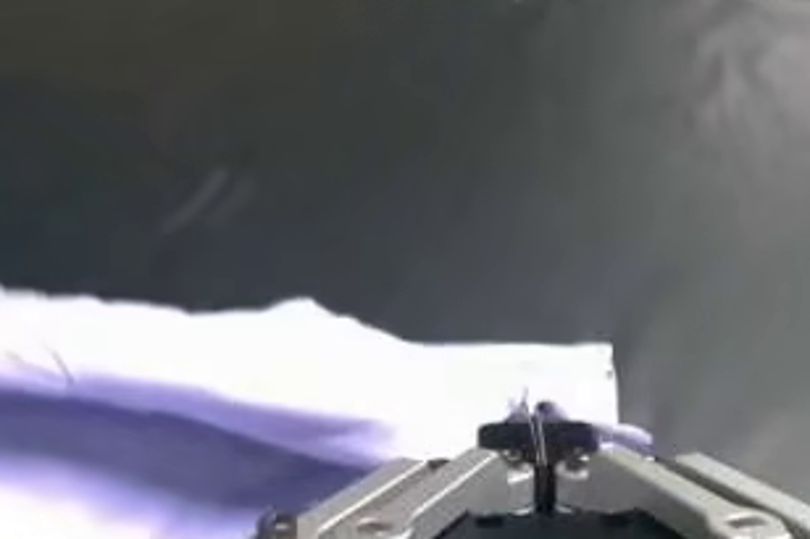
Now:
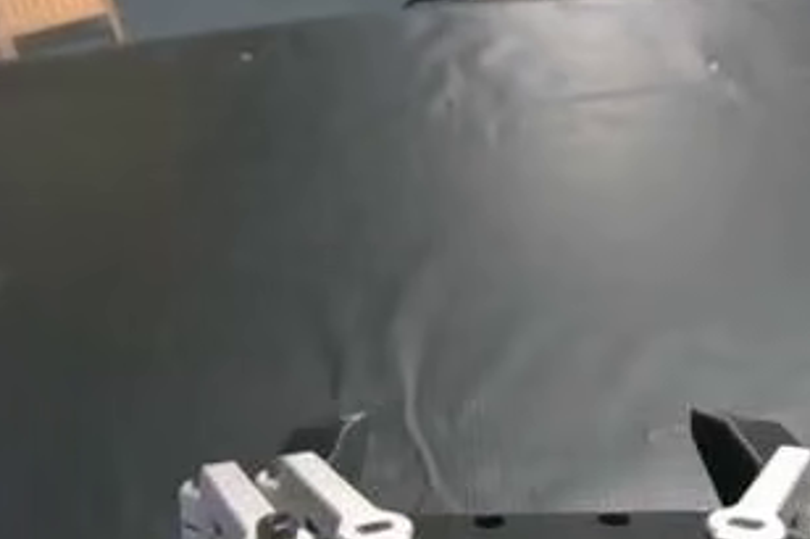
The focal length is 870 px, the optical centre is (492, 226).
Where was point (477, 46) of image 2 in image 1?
[762, 46]
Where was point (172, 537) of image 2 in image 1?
out of view
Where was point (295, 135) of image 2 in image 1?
[552, 103]
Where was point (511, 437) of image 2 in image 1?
out of view
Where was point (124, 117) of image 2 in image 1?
[385, 30]
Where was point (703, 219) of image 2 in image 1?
out of view
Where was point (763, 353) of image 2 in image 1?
out of view
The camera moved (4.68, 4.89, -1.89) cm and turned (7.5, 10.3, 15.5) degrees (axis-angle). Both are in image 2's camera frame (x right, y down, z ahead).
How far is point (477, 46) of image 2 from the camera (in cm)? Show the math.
Same point in image 1: (762, 46)
Lens distortion: small
Without the rotation = (762, 46) rotated by (-7.5, -10.3, -15.5) degrees = (556, 124)
Parallax in x = 556 − 477 = 79 px
Pixels from centre = 556 − 492 = 64 px
Depth = (focal length × move right − pixels from centre × move ahead) ÷ parallax = (870 × 4.68 − 64 × (-1.89)) ÷ 79 = (4071.6 − (-120.96)) ÷ 79 = 4192.56 ÷ 79 = 53.1 cm
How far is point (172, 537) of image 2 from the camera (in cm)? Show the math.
Same point in image 1: out of view, so can't triangulate
Depth ≈ 27.3 cm
